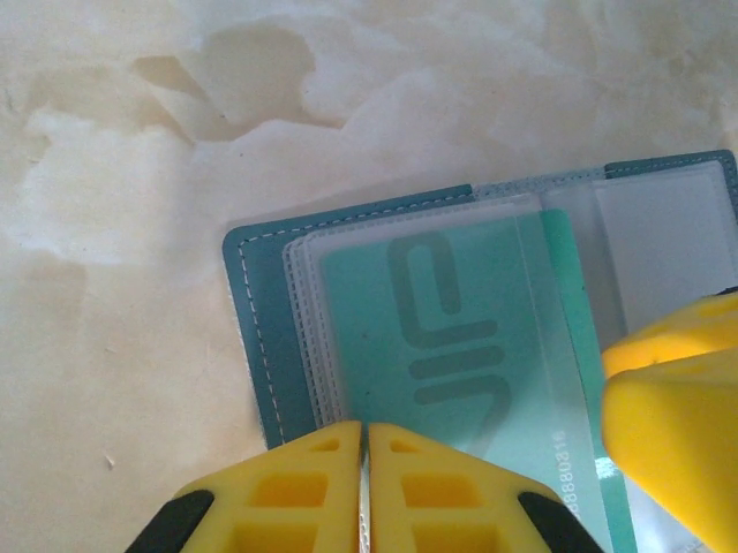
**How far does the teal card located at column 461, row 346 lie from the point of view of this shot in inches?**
3.9 inches

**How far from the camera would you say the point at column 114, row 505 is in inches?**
3.3 inches

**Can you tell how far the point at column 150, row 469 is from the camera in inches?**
3.4 inches

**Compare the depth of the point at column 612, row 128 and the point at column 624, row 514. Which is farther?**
the point at column 612, row 128

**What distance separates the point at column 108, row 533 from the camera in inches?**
3.3 inches

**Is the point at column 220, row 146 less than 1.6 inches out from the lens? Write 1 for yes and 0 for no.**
0

